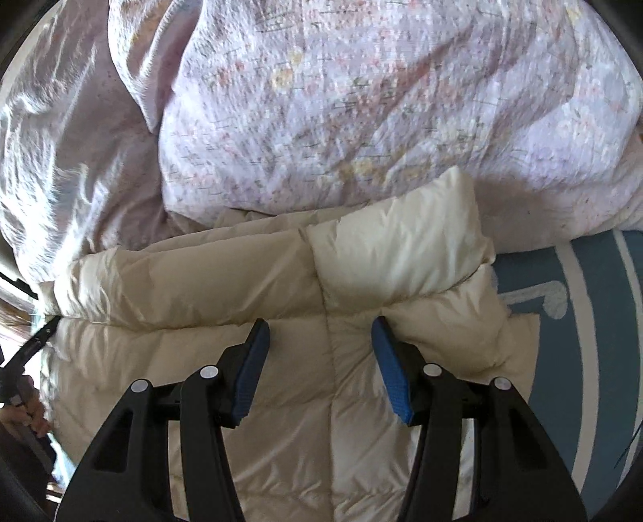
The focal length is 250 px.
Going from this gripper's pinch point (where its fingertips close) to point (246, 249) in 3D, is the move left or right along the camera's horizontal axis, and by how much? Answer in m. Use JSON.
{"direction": "left", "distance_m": 0.037}

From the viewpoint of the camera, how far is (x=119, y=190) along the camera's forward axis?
20.0 cm

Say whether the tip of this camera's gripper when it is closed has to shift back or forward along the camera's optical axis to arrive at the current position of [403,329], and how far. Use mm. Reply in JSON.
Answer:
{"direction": "back", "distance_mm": 26}

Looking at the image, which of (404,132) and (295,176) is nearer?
(404,132)

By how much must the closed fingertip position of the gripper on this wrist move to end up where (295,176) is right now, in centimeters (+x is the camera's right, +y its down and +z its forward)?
(-1.7, -9.7, 3.3)

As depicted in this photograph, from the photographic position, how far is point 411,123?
116mm

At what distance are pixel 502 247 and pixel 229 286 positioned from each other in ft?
0.694

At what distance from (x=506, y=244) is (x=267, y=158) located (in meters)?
0.204

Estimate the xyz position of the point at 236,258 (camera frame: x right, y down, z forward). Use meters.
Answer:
(-0.041, -0.003, 0.118)

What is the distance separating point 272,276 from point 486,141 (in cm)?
14.6

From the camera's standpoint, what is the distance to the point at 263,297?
116 millimetres

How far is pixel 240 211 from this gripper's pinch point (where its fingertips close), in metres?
0.128

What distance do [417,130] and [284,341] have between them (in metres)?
0.135

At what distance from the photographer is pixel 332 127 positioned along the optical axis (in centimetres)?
12.9

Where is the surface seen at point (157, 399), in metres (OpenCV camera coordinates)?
(-0.053, 0.044, 0.059)

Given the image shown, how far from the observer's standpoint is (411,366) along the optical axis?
7.4 cm

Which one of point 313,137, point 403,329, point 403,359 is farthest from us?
point 313,137

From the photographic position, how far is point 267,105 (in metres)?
0.128

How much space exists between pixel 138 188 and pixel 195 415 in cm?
25.7

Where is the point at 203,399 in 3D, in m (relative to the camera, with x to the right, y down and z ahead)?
(-0.033, 0.039, 0.058)

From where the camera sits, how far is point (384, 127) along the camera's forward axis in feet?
0.399

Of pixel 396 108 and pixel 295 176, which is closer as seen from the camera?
pixel 396 108

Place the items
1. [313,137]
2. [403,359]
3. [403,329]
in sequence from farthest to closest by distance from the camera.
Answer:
[313,137] > [403,329] > [403,359]

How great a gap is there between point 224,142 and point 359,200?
11.1 cm

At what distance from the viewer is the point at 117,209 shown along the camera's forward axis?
205 millimetres

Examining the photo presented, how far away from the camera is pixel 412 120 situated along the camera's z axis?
0.374ft
